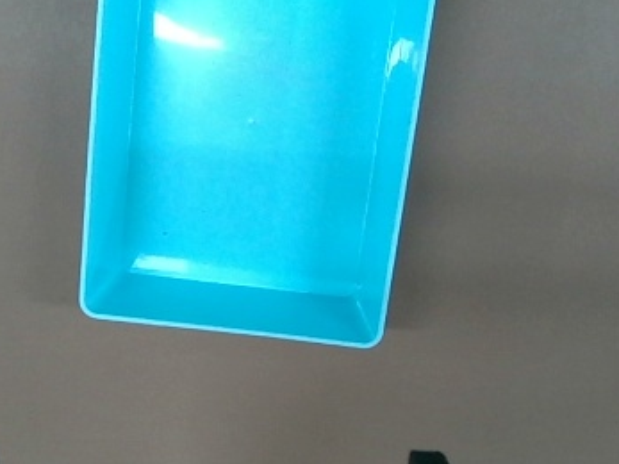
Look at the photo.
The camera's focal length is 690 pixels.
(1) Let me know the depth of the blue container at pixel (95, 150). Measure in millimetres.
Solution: 517 millimetres, roughly.
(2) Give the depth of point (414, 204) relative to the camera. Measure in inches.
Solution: The camera is 25.1 inches from point (414, 204).
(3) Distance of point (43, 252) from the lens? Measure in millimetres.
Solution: It's 626 millimetres away.
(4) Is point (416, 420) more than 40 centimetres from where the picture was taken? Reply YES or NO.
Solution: YES
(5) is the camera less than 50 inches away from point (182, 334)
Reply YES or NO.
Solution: YES
